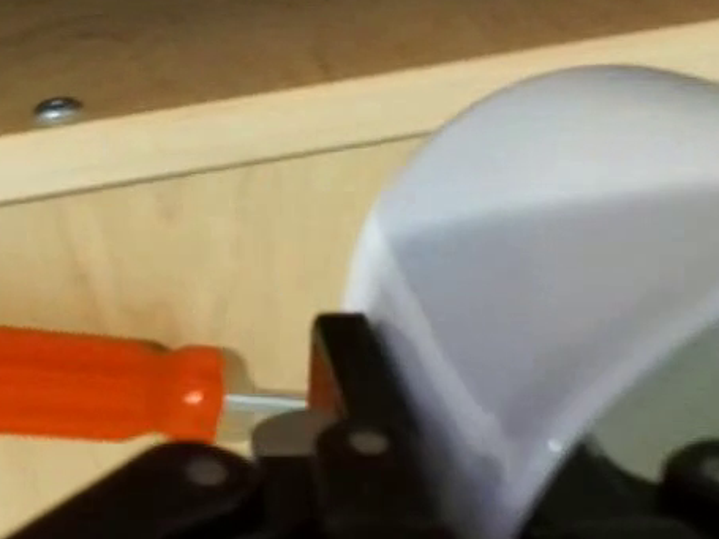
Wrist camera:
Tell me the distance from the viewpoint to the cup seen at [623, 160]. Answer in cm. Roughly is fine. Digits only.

15

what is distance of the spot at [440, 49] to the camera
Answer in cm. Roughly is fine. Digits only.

33

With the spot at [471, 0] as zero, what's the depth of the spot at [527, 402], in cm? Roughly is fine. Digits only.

-25

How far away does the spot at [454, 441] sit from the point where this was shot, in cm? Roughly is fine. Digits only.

13

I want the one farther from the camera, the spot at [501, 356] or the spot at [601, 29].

spot at [601, 29]

